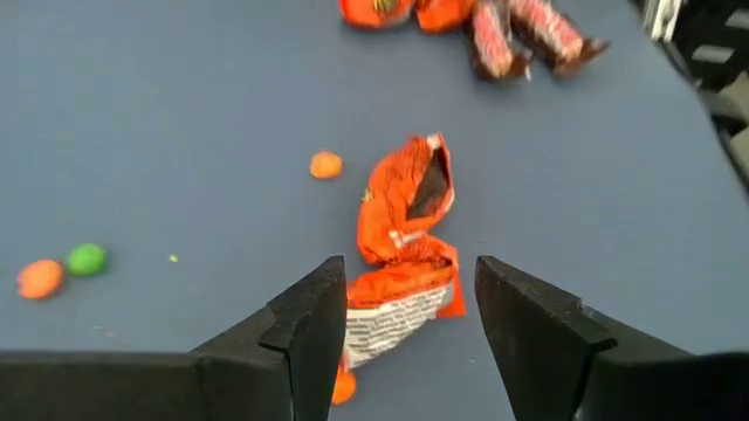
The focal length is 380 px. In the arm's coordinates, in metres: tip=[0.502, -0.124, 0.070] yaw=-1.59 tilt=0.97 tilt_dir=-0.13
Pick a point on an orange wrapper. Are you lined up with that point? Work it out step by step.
Orange wrapper: pixel (404, 253)
Going straight down, the gripper lands at: (385, 332)
Offset right in the picture ≈ 0.009 m
Offset up in the picture ≈ 0.037 m
Picture right, in the arm's axes = (cos(yaw), sin(yaw)) = (cos(-1.59), sin(-1.59)) = (-0.019, -1.000)
Picture up, in the arm's axes = (-sin(yaw), cos(yaw)) = (1.000, -0.019)
Move = offset right × picture right + offset up × picture up = 0.009 × (-0.019, -1.000) + 0.037 × (1.000, -0.019) = (0.037, -0.010) m
Target = tip + move = (0.502, -0.124) + (0.037, -0.010) = (0.539, -0.134) m
Length of the move = √(0.037² + (-0.010)²) = 0.038 m
Lined up (within 0.02 m)? 0.038 ≥ 0.02, so no
